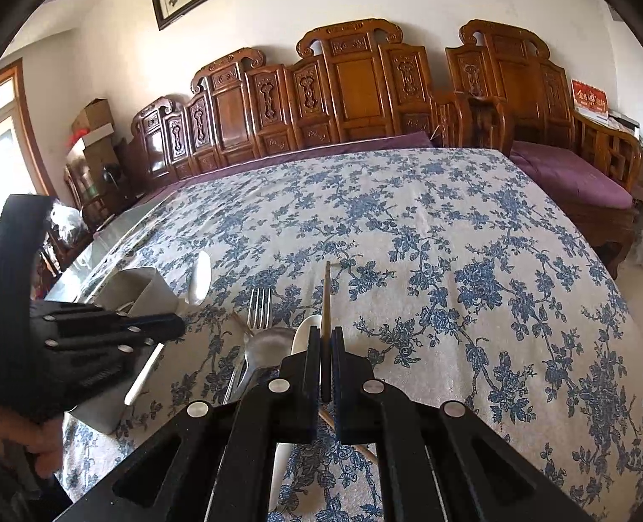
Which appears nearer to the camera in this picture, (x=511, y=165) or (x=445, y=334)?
(x=445, y=334)

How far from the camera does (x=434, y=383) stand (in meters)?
0.157

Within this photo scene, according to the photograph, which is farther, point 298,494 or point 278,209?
point 278,209

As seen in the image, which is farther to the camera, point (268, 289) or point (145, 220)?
point (145, 220)

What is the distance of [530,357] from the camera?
0.143m

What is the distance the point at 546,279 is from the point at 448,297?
0.120m

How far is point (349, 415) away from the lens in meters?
0.069

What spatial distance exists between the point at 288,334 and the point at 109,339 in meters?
0.149

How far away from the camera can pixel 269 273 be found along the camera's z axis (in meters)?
0.299

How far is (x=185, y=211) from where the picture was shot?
0.574 meters

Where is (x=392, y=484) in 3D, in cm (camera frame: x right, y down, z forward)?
(1.6, 5.1, 4.1)

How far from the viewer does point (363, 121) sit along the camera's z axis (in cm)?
109.4

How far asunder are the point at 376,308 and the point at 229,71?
1.522 meters

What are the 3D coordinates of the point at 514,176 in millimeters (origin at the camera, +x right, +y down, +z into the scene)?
(364, -166, 375)

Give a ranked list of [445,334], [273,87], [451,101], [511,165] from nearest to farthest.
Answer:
[445,334], [511,165], [451,101], [273,87]

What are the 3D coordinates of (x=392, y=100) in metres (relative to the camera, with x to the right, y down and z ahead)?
(0.325, -0.746, 1.009)

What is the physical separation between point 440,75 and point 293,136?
2.654 ft

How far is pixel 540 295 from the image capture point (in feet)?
0.596

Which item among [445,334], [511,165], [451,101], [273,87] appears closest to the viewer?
[445,334]

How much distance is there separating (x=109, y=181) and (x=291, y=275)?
1.968 m

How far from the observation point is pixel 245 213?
451 mm

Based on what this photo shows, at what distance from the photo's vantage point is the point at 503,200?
12.50 inches

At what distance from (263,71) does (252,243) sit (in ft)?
4.050
